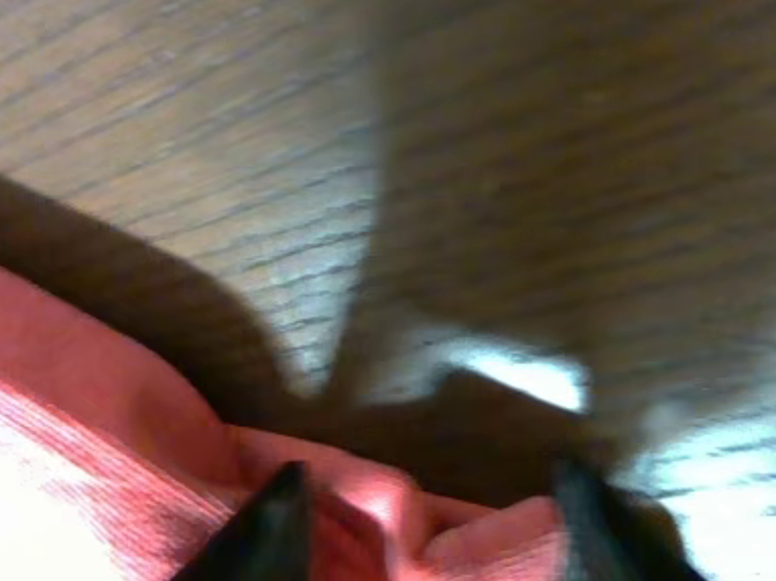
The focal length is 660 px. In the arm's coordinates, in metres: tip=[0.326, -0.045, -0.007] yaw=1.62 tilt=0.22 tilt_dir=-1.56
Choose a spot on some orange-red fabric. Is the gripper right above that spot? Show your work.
Orange-red fabric: pixel (17, 468)
Spot straight below the gripper: (427, 511)
Error right in the image: about -0.055 m
Error up in the image: about 0.009 m
Image right, in the arm's axes = (cos(yaw), sin(yaw)) = (cos(1.62), sin(1.62)) = (-0.049, 0.999)
Image up, in the arm's axes = (-sin(yaw), cos(yaw)) = (-0.999, -0.049)
Move = error right * image right + error up * image up = -0.055 * (-0.049, 0.999) + 0.009 * (-0.999, -0.049) = (-0.006, -0.055) m
Target = tip + move = (0.326, -0.045) + (-0.006, -0.055) = (0.320, -0.100) m
Length of the move = sqrt((-0.006)^2 + (-0.055)^2) = 0.055 m
Lined up (within 0.02 m)? 0.055 >= 0.02, so no
